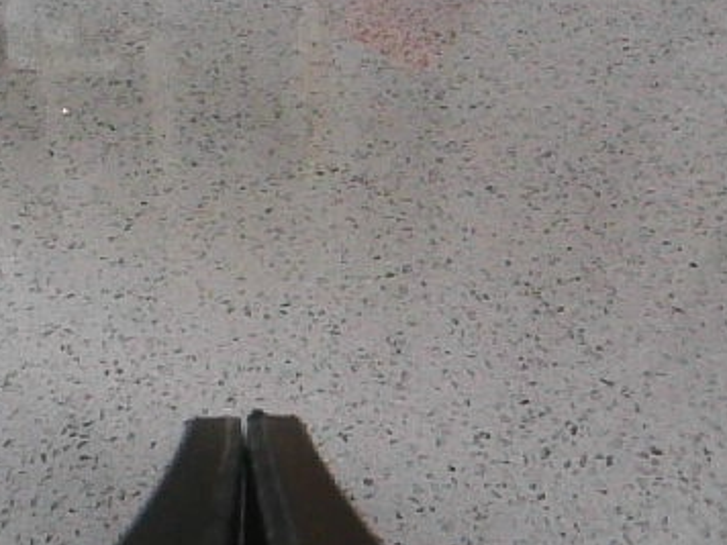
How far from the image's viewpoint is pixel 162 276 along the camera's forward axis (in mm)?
321

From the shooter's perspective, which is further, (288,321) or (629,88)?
(629,88)

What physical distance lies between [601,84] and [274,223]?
0.482 feet

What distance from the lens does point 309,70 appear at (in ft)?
1.31

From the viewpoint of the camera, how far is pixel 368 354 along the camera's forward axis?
0.30 meters

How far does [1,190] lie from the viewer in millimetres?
343

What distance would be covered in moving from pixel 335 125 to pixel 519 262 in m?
0.09

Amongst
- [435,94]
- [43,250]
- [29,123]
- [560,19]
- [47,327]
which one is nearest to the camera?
[47,327]

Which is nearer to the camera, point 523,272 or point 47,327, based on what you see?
point 47,327

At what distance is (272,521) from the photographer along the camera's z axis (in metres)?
0.09

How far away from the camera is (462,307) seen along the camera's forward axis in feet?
1.05

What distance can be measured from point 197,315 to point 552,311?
0.11 m

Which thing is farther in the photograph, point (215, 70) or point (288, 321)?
point (215, 70)

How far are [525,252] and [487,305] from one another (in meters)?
0.03

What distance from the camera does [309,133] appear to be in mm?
373

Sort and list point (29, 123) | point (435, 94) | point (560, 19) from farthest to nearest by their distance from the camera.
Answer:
point (560, 19), point (435, 94), point (29, 123)

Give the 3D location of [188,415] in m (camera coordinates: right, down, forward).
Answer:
(-0.050, 0.041, 0.286)

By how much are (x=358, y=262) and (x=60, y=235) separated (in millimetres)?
101

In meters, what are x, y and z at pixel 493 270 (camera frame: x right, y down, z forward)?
(0.041, -0.001, 0.332)

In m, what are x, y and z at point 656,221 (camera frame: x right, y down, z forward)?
(0.097, -0.017, 0.353)

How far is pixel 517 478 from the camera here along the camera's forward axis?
0.28 m

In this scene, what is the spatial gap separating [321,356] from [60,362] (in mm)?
79

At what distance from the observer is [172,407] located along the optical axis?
28.7cm
